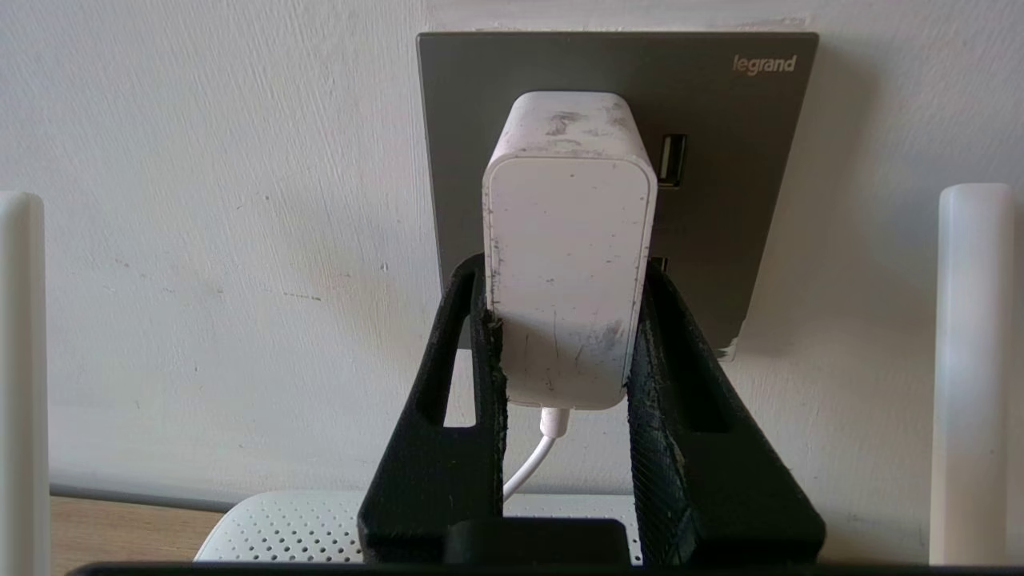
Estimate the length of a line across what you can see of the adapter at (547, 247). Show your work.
Real span ≈ 3.1 cm
Opposite edges: (485, 244), (647, 254)
Span in pixels = √((647 - 485)² + (254 - 244)²) = 162 px
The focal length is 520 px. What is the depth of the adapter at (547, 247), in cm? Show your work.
Distance from the camera = focal length × real span / span in pixels = 520 × 3.1 / 162 = 10.0 cm
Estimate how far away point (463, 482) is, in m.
0.075
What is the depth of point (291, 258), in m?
0.175
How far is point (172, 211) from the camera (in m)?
0.173
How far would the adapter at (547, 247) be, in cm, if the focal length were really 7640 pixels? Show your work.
Distance from the camera = focal length × real span / span in pixels = 7640 × 3.1 / 162 = 146.2 cm
